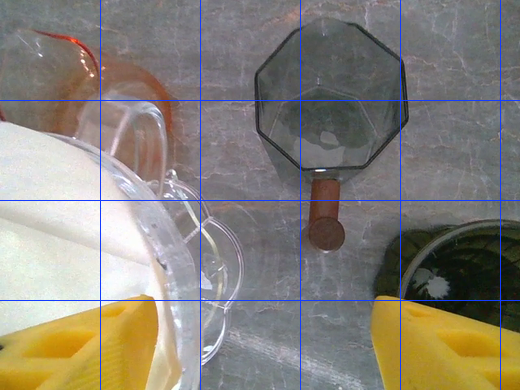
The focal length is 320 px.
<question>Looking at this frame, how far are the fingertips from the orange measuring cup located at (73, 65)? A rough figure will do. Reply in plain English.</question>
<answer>12 inches in a straight line.</answer>
